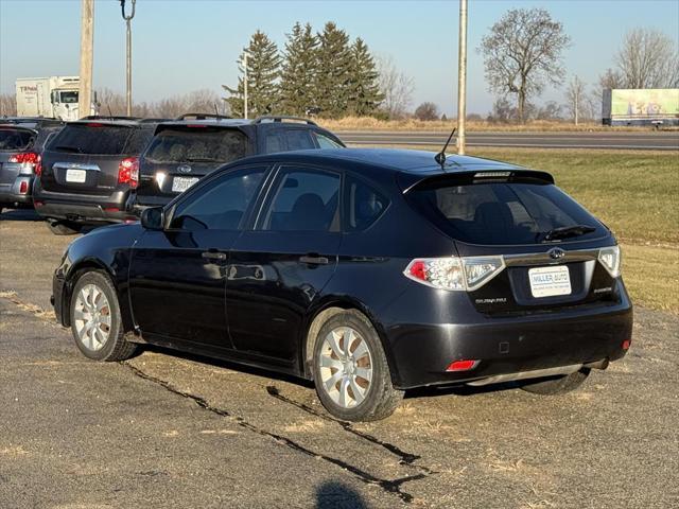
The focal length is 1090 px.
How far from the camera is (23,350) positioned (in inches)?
332

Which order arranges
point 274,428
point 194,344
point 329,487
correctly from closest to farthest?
point 329,487
point 274,428
point 194,344

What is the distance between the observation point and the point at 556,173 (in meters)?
26.4

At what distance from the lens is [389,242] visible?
6.20 metres

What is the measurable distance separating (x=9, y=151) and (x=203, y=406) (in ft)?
42.4

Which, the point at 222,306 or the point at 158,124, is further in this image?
the point at 158,124

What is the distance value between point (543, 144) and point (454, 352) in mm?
32005

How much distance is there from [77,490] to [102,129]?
11205mm

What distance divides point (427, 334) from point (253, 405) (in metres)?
1.42

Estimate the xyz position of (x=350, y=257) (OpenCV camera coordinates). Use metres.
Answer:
(0.06, 0.02, 6.34)

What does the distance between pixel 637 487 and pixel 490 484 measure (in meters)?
0.71

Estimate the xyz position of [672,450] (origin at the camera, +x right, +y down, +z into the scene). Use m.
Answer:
(1.82, 1.07, 5.98)

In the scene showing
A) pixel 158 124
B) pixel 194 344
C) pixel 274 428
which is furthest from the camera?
pixel 158 124

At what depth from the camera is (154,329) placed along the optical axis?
7648 mm

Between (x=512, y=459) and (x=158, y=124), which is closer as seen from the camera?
(x=512, y=459)

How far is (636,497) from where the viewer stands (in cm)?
514

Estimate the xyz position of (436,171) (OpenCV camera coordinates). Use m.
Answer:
(0.58, -0.50, 6.56)

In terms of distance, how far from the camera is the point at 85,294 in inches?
322

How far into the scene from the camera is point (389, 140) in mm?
44656

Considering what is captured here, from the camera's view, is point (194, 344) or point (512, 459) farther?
point (194, 344)

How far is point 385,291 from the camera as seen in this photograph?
6121 millimetres

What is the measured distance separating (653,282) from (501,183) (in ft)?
22.1

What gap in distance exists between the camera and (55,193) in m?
15.8
